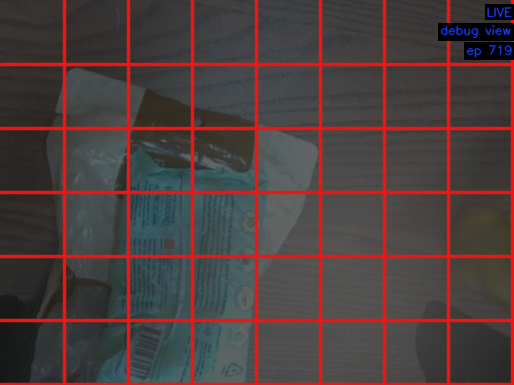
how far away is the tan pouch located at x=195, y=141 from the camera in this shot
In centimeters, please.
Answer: 22.3 cm
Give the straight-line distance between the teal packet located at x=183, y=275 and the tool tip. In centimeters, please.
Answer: 10.8 cm
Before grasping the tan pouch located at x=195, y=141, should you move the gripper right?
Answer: no
